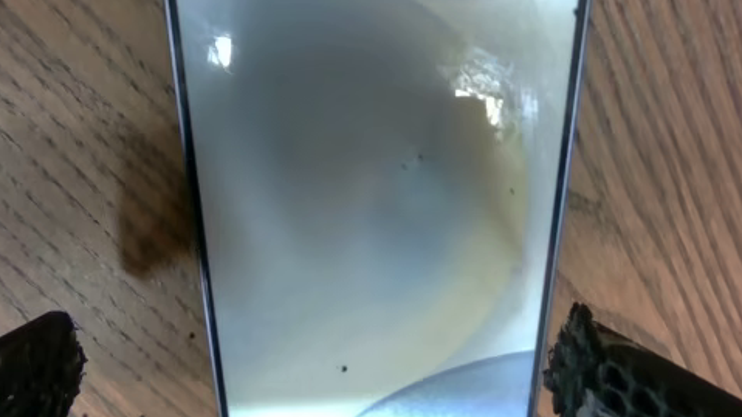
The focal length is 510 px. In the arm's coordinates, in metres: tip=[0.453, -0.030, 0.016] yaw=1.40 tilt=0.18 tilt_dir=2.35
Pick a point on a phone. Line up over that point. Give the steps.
Phone: at (377, 6)
Spot straight below the gripper: (314, 301)
Offset right in the image ≈ 0.011 m
Offset up in the image ≈ 0.060 m
Image right, in the arm's axes = (cos(yaw), sin(yaw)) = (cos(1.40), sin(1.40)) = (0.170, 0.985)
Image up, in the arm's axes = (-sin(yaw), cos(yaw)) = (-0.985, 0.170)
Move = offset right × image right + offset up × image up = 0.011 × (0.170, 0.985) + 0.060 × (-0.985, 0.170) = (-0.057, 0.021) m
Target = tip + move = (0.453, -0.030) + (-0.057, 0.021) = (0.396, -0.009) m
Length of the move = √((-0.057)² + 0.021²) = 0.061 m
Lined up before the move (within 0.02 m)? 0.061 ≥ 0.02, so no
